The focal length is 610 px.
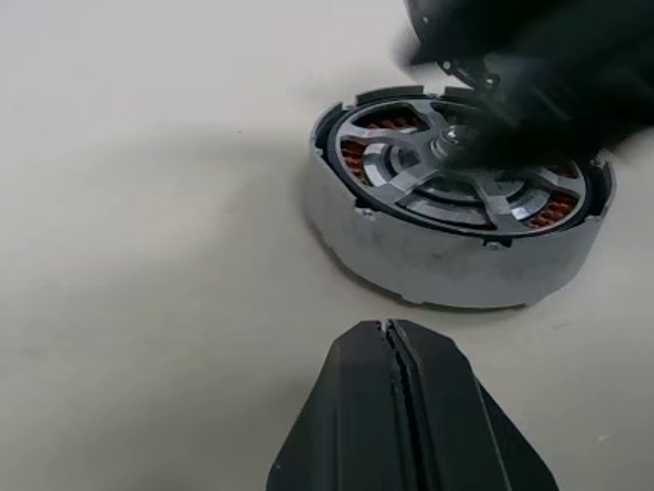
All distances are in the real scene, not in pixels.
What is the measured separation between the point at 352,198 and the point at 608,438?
0.088m

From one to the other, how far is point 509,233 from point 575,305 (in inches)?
1.45

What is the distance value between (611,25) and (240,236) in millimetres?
116

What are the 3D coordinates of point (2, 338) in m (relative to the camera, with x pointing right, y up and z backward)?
(-0.079, -0.023, -0.145)

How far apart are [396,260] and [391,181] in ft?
0.077

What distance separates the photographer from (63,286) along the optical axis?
0.160 meters

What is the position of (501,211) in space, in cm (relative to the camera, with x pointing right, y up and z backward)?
(4.8, 0.9, -16.5)

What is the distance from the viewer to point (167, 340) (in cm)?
14.7

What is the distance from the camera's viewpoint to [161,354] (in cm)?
14.3

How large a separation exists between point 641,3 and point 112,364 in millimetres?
127

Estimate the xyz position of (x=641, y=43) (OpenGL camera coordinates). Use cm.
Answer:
(4.9, 3.1, -9.4)

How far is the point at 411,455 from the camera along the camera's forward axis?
0.199 ft

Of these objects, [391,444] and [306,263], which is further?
[306,263]

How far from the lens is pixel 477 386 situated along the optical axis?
71 millimetres

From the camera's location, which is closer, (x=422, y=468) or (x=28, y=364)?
(x=422, y=468)

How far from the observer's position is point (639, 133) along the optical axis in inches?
3.96

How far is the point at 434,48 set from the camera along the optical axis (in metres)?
0.136

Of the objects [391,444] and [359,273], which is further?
[359,273]

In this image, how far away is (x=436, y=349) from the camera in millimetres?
78

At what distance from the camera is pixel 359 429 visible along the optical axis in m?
0.063
